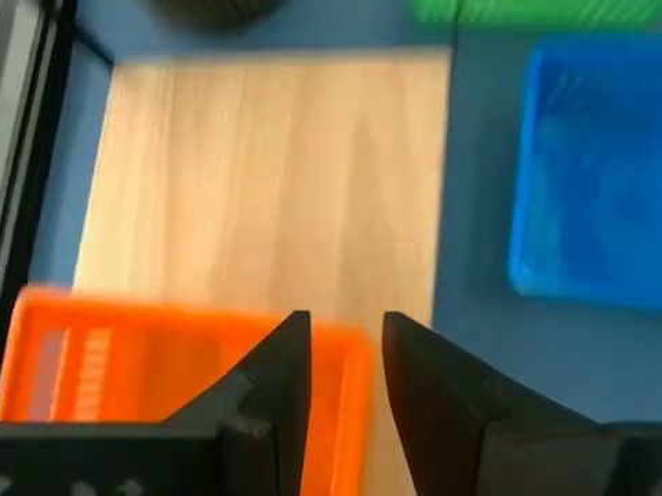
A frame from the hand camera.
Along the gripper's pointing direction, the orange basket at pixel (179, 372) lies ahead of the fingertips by 10.4 cm.
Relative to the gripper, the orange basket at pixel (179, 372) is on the left.
